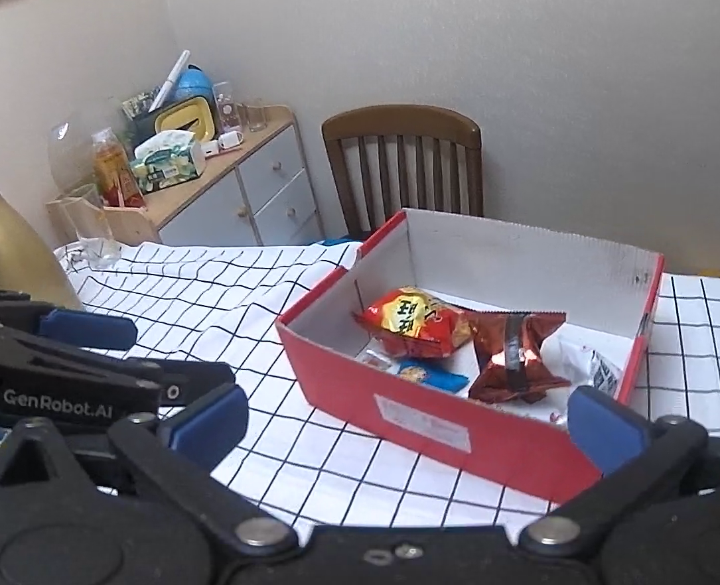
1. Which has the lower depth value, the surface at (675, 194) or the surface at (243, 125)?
surface at (675, 194)
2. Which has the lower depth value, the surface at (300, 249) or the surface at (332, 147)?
surface at (300, 249)
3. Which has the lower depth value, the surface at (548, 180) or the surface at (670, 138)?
surface at (670, 138)
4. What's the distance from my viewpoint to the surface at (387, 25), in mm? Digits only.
1061
